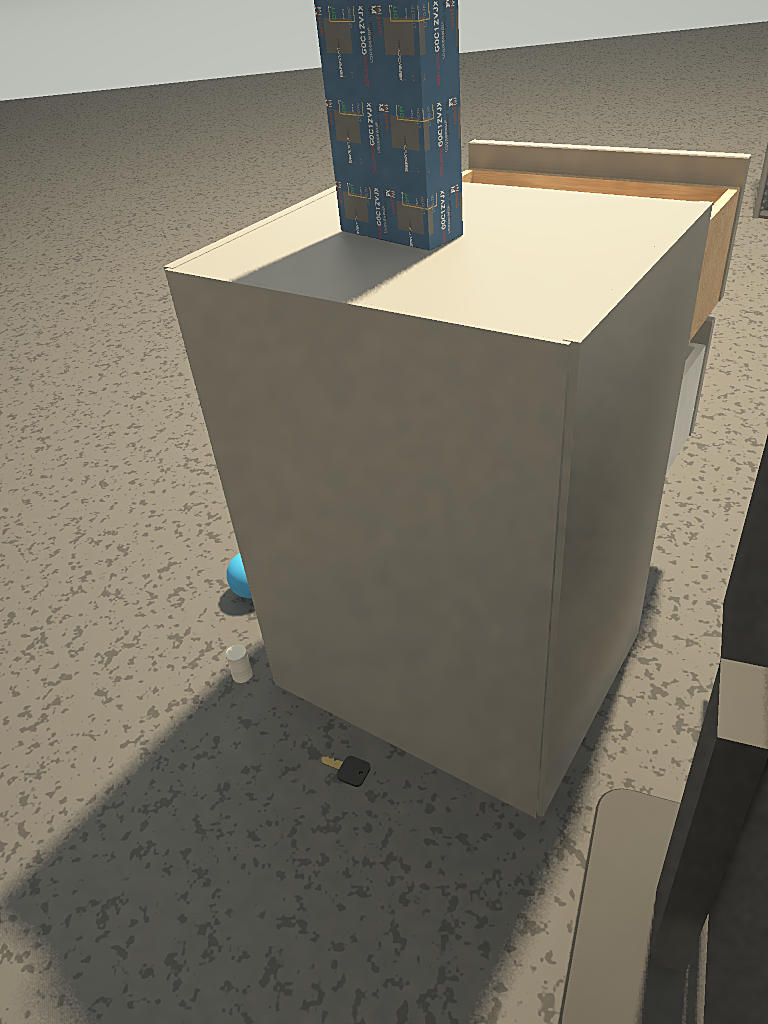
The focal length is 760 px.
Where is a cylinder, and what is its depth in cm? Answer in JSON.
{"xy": [239, 663], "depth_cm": 78.8}
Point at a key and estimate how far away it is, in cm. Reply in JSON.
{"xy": [349, 769], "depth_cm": 70.8}
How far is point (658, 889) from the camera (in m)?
0.574
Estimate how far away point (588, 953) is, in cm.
56.0
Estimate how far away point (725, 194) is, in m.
0.668
